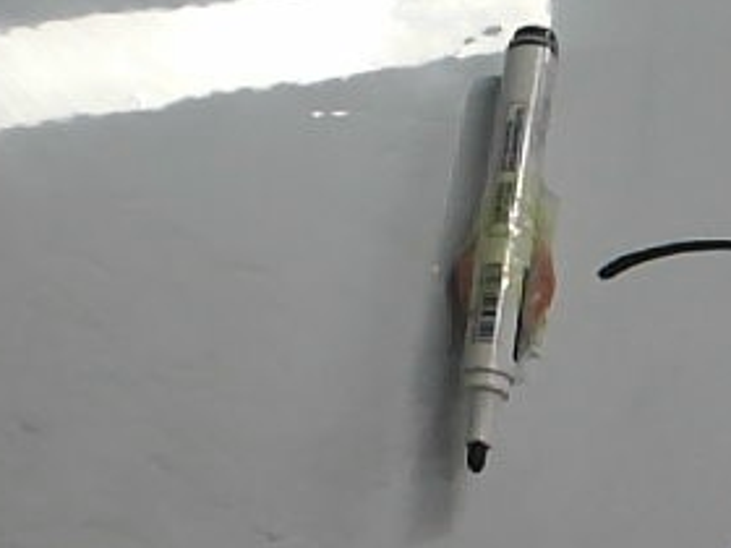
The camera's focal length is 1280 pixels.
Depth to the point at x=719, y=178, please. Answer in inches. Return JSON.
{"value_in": 15.9}

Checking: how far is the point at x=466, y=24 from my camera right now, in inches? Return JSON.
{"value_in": 15.4}

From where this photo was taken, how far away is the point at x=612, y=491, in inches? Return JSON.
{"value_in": 14.2}

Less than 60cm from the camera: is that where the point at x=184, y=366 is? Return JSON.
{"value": true}

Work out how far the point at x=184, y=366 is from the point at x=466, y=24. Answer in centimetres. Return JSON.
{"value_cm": 13.8}

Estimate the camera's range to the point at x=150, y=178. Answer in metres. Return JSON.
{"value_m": 0.347}

